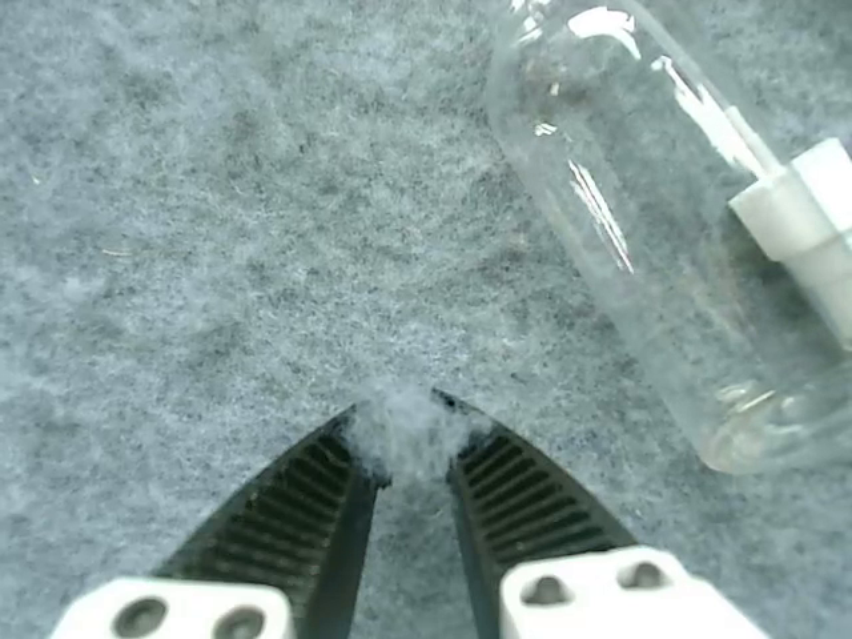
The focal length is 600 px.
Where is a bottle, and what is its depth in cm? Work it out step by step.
Position in the image: (708, 242)
Endpoints: (590, 283), (788, 158)
Span in pixels = √((788 − 590)² + (283 − 158)²) = 234 px
True span ≈ 5.5 cm
Distance = focal length × true span ÷ span in pixels = 600 × 5.5 ÷ 234 = 14.1 cm
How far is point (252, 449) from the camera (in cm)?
13.7
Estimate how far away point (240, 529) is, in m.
0.09
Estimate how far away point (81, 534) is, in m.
0.14
